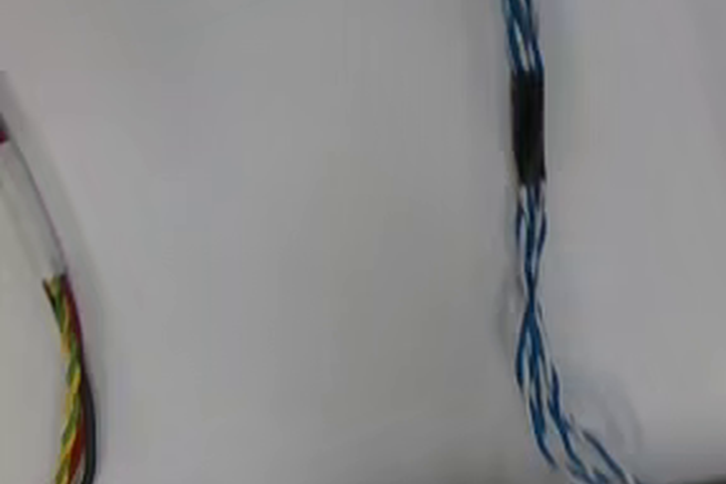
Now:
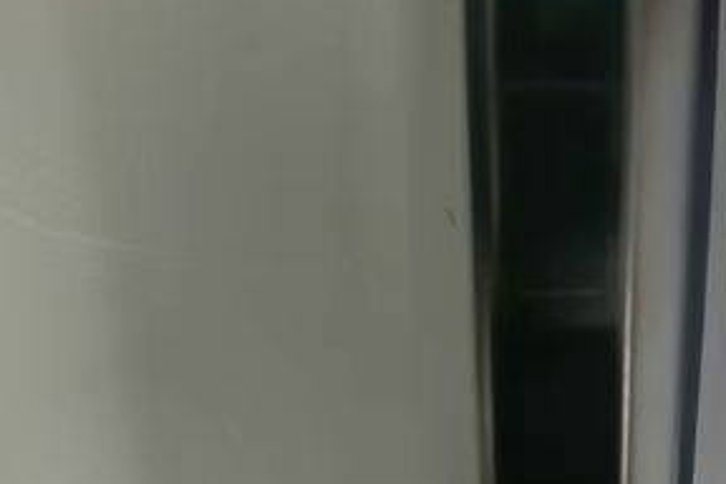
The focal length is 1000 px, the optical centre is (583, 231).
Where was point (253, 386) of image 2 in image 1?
out of view
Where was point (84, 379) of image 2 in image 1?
out of view
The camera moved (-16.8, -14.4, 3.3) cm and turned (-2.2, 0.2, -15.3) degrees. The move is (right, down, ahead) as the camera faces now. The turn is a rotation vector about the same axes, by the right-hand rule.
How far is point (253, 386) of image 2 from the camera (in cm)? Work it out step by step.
In image 1: out of view, so can't triangulate
Depth by eye: about 10.7 cm
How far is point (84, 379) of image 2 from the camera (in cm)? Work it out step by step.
In image 1: out of view, so can't triangulate
Depth by eye: about 10.9 cm
